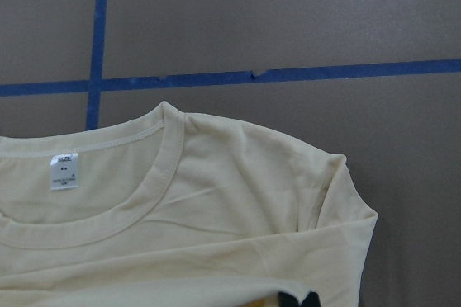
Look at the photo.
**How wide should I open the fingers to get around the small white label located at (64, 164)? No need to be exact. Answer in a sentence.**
The small white label located at (64, 164) is approximately 2 cm in width.

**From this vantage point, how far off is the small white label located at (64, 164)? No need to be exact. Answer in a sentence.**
The estimated depth of the small white label located at (64, 164) from the camera is 29 cm.

